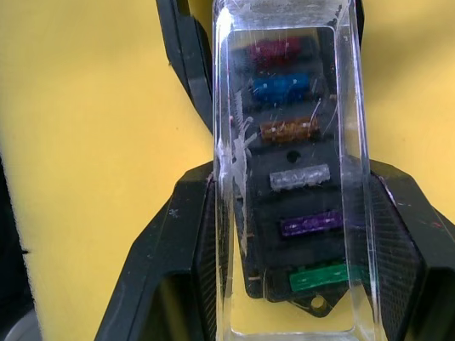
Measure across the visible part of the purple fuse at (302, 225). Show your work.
Actual size ≈ 1.7 cm
Edges: (281, 229), (342, 218)
Apparent size = √((342 - 281)² + (229 - 218)²) = 62 px
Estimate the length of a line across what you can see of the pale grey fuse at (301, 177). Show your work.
Actual size ≈ 1.6 cm
Edges: (271, 182), (329, 173)
Apparent size = √((329 - 271)² + (182 - 173)²) = 59 px
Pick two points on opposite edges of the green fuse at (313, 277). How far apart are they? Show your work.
Actual size ≈ 1.6 cm
Edges: (290, 283), (346, 271)
Apparent size = √((346 - 290)² + (283 - 271)²) = 57 px
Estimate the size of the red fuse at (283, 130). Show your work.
Actual size ≈ 1.7 cm
Edges: (261, 134), (318, 126)
Apparent size = √((318 - 261)² + (134 - 126)²) = 58 px
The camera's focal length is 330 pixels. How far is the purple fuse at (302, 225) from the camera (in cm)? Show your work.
Depth = focal length · actual size / apparent size = 330 · 1.7 / 62 = 9.0 cm
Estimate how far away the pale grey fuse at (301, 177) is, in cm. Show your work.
Depth = focal length · actual size / apparent size = 330 · 1.6 / 59 = 8.9 cm
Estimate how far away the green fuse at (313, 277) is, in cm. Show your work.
Depth = focal length · actual size / apparent size = 330 · 1.6 / 57 = 9.3 cm
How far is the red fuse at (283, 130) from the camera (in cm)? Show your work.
Depth = focal length · actual size / apparent size = 330 · 1.7 / 58 = 9.7 cm
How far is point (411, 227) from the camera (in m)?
0.06
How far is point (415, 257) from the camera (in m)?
0.06
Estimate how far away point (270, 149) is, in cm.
9.6
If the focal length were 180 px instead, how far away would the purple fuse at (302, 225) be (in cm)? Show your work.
Depth = focal length · actual size / apparent size = 180 · 1.7 / 62 = 4.9 cm
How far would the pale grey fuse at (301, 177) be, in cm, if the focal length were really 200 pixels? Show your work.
Depth = focal length · actual size / apparent size = 200 · 1.6 / 59 = 5.4 cm
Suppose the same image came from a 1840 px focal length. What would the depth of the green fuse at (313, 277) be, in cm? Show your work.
Depth = focal length · actual size / apparent size = 1840 · 1.6 / 57 = 51.6 cm
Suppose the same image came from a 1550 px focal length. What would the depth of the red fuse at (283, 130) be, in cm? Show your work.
Depth = focal length · actual size / apparent size = 1550 · 1.7 / 58 = 45.4 cm
